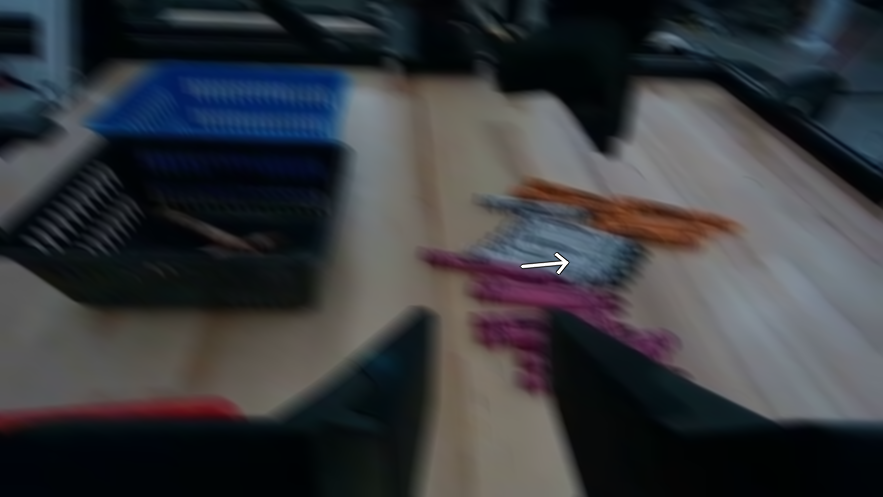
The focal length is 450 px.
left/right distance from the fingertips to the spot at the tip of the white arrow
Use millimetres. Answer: 67 to the right
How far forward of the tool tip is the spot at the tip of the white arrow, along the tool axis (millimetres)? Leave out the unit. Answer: 175
